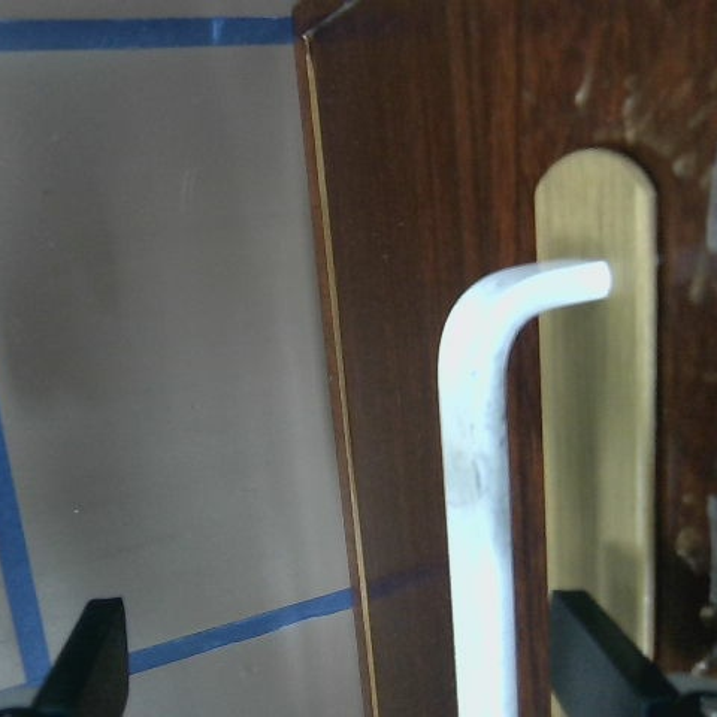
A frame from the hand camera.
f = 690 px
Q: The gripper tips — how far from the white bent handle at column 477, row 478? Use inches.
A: around 2.0 in
